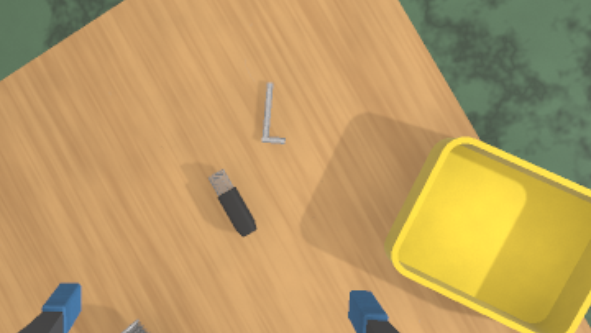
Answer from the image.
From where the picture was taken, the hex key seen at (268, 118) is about 37.8 centimeters away.
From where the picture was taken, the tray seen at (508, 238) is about 38.0 centimeters away.
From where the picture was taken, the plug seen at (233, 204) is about 37.0 centimeters away.
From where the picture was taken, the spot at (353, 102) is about 38.1 centimeters away.
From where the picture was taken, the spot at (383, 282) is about 38.5 centimeters away.
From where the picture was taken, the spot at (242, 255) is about 38.6 centimeters away.
